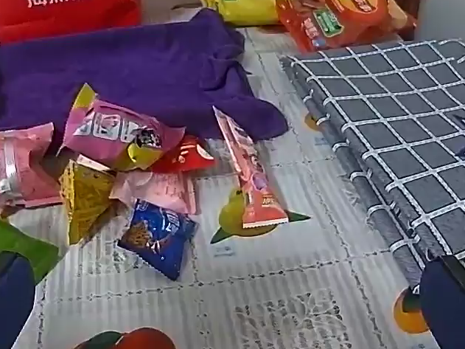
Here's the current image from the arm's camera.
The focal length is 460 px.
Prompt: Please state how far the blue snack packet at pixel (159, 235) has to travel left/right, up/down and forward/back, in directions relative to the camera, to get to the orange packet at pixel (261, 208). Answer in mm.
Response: Right: 83 mm, up: 16 mm, forward: 33 mm.

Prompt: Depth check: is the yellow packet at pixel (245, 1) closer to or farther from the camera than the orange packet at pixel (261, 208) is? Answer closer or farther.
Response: Farther.

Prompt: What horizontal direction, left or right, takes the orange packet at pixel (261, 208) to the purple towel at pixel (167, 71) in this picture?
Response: Left.

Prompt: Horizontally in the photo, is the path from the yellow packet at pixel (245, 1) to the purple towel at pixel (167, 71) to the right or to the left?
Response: Left.

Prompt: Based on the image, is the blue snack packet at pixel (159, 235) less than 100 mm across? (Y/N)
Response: Y.

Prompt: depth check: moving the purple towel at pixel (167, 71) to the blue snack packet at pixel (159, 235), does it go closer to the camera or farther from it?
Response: Closer.

